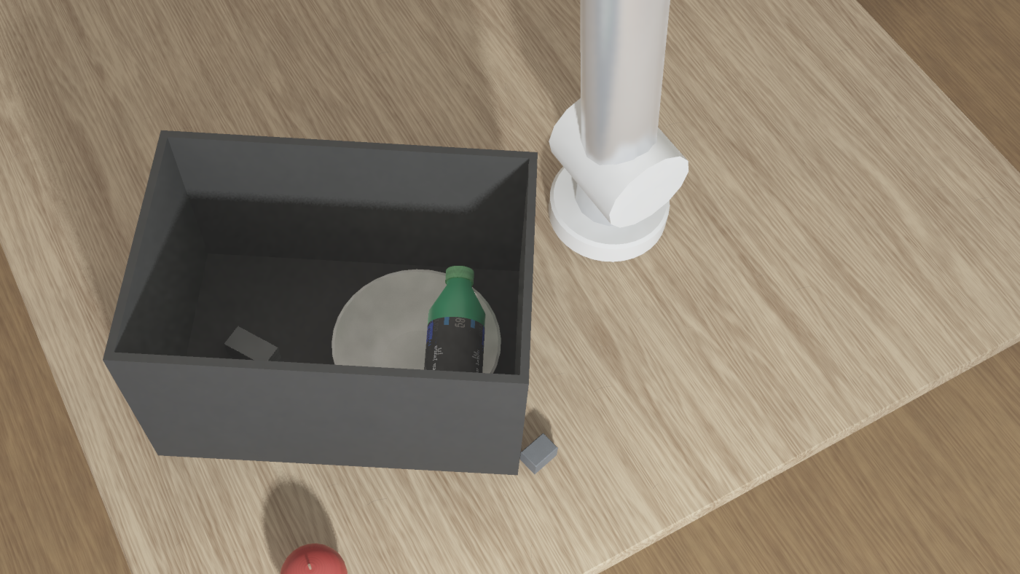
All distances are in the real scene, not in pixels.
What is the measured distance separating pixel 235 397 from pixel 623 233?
49.6 centimetres

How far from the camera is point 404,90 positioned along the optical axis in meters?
1.48

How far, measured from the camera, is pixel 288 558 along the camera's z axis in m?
1.11

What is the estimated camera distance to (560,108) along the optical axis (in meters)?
1.47

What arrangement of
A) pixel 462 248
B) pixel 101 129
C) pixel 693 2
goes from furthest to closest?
pixel 693 2 > pixel 101 129 > pixel 462 248

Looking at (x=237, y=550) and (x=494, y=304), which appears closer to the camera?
(x=237, y=550)

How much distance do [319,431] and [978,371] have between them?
4.410 ft

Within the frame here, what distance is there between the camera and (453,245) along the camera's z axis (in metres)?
1.30

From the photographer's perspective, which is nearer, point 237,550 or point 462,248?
point 237,550

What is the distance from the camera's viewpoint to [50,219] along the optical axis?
1.35 m

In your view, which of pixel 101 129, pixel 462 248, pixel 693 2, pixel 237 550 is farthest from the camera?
pixel 693 2

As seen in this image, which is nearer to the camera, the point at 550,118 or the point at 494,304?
the point at 494,304

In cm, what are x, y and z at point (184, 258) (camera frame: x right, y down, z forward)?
(-35.1, -3.1, 123.8)

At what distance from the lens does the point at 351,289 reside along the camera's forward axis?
51.90 inches

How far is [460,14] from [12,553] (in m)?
1.08

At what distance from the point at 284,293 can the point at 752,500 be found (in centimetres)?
93.2

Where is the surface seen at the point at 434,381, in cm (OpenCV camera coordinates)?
(-6.8, 8.5, 102.8)

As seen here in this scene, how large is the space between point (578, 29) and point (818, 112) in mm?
336

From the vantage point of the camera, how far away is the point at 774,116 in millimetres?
1478

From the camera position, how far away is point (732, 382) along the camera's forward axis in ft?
4.20

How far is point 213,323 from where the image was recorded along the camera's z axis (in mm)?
1288

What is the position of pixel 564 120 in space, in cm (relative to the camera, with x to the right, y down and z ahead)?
(6.0, -18.5, 127.3)

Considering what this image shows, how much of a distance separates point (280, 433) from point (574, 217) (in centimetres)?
42.9
